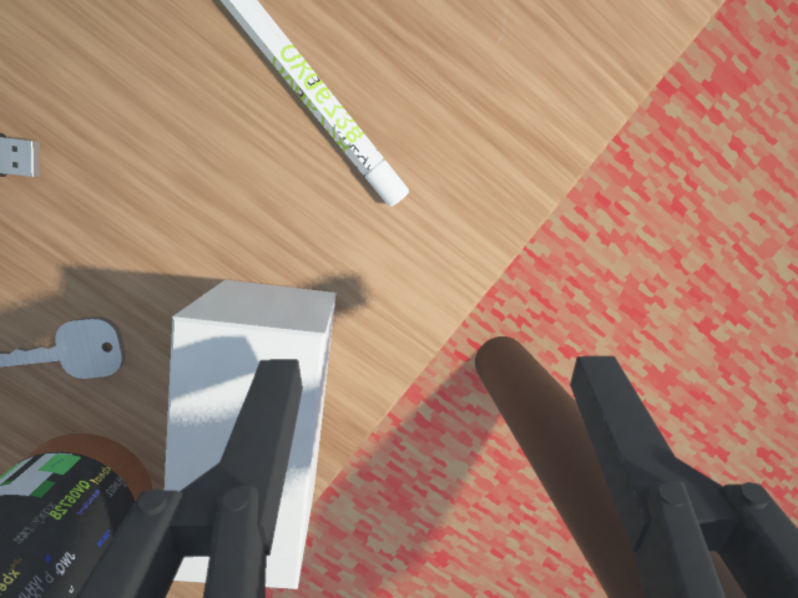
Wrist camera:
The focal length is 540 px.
Does reaching the block at 218,389 mean moving the hand left or right? Answer: left
Does reaching the pencil at 317,97 mean moving the hand left or right? Answer: left
Does reaching the key at 77,349 mean moving the hand left or right? Answer: left
Does reaching the spot at 69,34 mean moving the hand left or right? Answer: left
Does reaching the spot at 453,256 mean moving the hand left or right? Answer: right
Does reaching the spot at 459,56 mean moving the hand left or right? Answer: right
Guess how far the block at 218,389 is from the lens. (in centimeters) No need to be exact. Answer: about 15 cm
